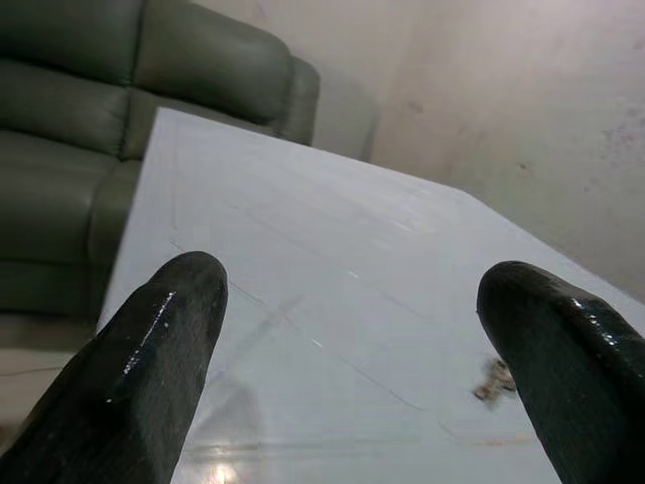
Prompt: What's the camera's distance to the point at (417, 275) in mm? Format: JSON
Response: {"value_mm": 438}

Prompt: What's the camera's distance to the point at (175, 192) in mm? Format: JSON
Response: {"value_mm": 418}

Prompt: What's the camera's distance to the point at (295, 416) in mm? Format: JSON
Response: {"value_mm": 202}

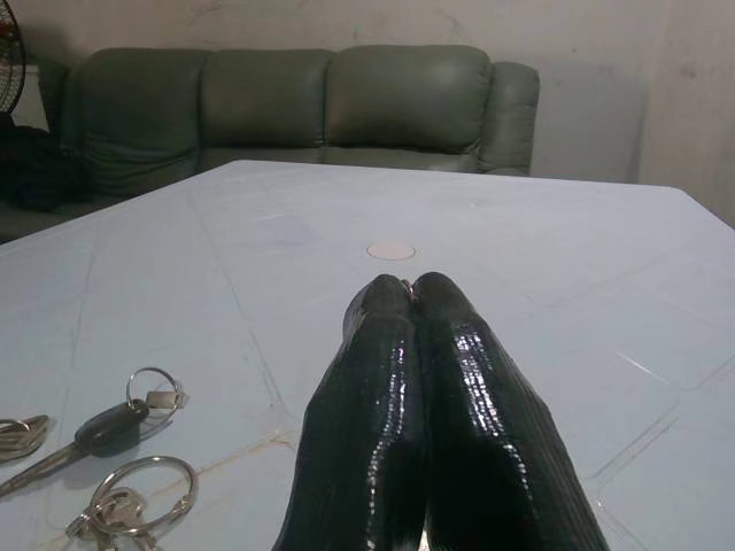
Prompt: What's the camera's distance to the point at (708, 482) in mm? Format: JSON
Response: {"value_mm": 220}

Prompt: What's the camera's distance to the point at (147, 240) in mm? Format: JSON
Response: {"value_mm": 499}

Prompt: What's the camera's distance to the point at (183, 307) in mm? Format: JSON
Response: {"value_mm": 366}

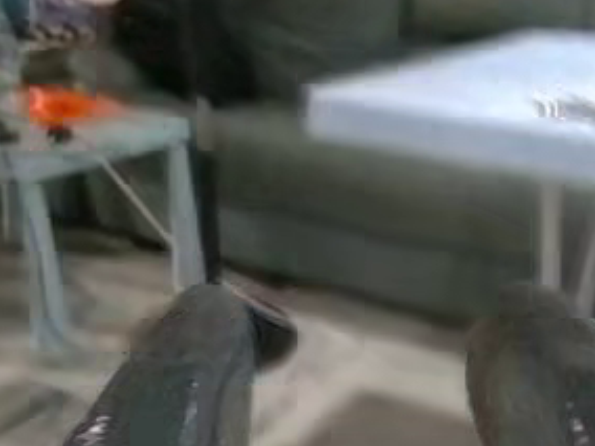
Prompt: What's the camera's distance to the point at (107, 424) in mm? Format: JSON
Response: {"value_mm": 68}

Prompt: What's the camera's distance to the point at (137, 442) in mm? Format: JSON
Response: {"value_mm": 65}

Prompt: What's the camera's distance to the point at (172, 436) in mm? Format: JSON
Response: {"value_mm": 66}

